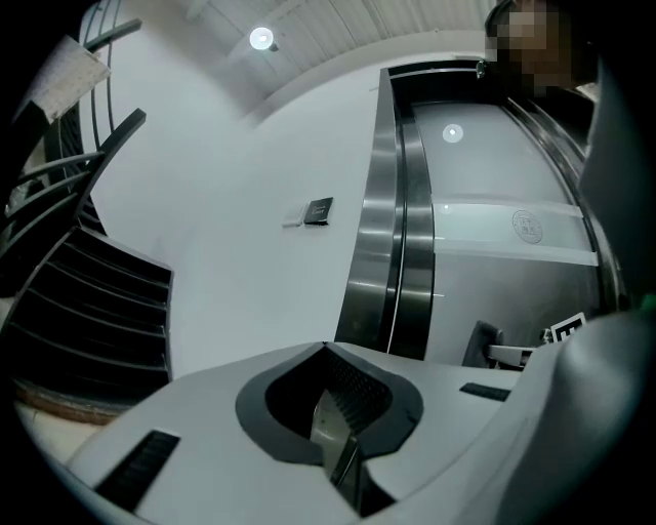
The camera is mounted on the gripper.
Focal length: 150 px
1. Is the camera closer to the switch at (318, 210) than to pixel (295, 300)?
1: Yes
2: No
2
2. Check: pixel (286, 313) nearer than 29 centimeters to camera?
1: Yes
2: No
2
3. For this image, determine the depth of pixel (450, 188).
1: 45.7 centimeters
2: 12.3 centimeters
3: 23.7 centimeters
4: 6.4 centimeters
1
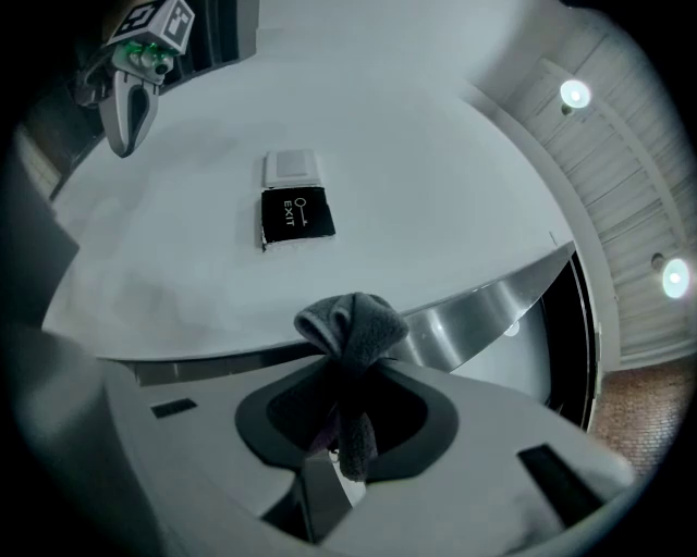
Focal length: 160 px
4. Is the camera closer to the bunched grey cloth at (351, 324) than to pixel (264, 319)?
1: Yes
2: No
1
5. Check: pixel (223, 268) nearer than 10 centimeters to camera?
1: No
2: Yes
1
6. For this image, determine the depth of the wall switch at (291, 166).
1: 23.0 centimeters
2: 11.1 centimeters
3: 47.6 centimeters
1
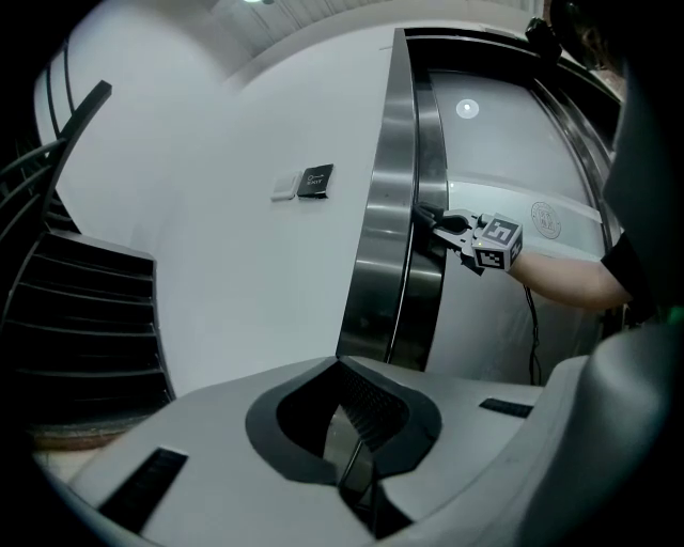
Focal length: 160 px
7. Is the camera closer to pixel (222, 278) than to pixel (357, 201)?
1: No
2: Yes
1
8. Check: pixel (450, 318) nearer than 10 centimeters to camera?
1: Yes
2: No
2
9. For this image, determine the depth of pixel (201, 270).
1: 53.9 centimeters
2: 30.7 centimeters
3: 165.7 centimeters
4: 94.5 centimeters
1
